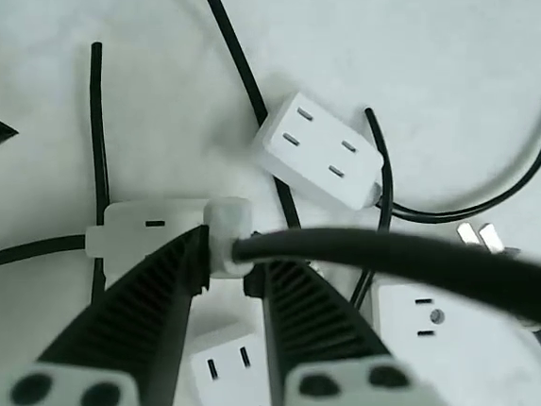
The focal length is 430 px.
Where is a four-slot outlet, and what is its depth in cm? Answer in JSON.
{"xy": [319, 149], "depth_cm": 16.7}
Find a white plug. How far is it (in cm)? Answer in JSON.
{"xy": [225, 224], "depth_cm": 12.2}
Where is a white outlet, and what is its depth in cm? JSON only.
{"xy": [140, 224], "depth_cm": 17.0}
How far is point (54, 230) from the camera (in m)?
0.170
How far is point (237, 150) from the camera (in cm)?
18.9
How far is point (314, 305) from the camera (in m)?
0.098
